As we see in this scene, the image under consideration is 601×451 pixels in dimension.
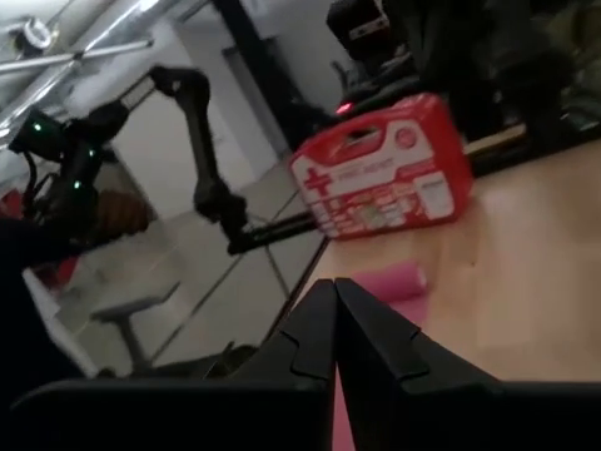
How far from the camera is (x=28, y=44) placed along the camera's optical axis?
10.974 feet

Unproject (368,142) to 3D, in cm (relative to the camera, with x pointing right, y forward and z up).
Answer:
(8.9, 53.8, 10.9)

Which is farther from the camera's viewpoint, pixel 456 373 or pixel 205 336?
pixel 205 336

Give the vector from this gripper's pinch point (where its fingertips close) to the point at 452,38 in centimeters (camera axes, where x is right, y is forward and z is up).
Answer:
(11.1, 21.3, 16.6)

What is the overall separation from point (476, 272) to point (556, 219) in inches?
4.30

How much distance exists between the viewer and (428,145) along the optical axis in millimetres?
502

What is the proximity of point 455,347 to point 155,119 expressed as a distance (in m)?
4.165

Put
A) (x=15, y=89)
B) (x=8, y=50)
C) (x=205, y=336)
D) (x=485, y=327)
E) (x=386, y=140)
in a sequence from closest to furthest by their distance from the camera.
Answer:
1. (x=485, y=327)
2. (x=386, y=140)
3. (x=205, y=336)
4. (x=8, y=50)
5. (x=15, y=89)

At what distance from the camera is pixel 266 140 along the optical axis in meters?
4.211

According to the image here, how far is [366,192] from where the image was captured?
23.21 inches

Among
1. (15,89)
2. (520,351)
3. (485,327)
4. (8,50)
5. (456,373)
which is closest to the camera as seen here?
(456,373)

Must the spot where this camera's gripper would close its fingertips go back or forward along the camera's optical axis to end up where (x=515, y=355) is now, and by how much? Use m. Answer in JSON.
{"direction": "forward", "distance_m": 0.207}

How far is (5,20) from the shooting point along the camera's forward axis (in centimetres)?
313.5

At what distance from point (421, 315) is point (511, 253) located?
0.386 ft

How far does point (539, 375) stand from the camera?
291 mm

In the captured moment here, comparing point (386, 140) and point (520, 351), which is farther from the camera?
point (386, 140)

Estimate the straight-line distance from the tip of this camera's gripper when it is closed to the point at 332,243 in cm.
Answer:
57.4

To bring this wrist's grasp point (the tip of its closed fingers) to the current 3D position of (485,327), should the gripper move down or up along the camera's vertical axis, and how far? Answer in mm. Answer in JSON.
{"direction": "down", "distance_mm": 69}

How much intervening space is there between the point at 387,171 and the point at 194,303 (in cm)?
256.4

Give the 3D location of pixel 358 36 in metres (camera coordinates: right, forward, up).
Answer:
(0.055, 0.386, 0.178)

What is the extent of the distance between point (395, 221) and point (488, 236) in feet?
0.468

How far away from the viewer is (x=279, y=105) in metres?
0.674

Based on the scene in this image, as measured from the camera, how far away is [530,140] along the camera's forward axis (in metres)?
0.601

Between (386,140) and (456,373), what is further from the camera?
(386,140)

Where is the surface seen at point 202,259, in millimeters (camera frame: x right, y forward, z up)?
(-859, 3554, -301)

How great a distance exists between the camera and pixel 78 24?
11.749ft

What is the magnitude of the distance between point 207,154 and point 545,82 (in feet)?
1.853
